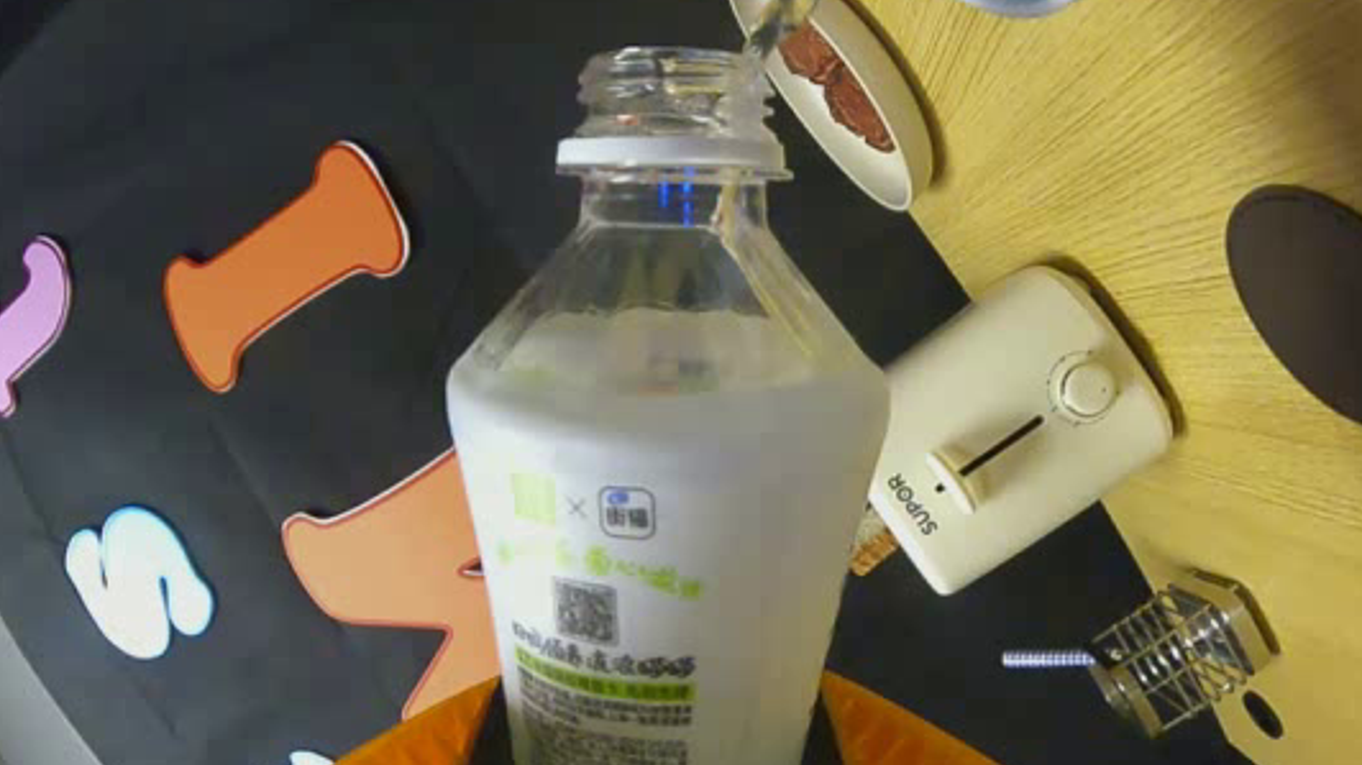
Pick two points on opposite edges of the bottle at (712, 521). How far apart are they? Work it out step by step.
Physical size ≈ 5.0 cm
Opposite edges: (483, 555), (865, 500)
Size in pixels = sqrt((865 - 483)^2 + (555 - 500)^2) = 386 px
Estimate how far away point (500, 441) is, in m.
0.096
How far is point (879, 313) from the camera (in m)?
0.651
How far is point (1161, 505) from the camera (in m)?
0.484
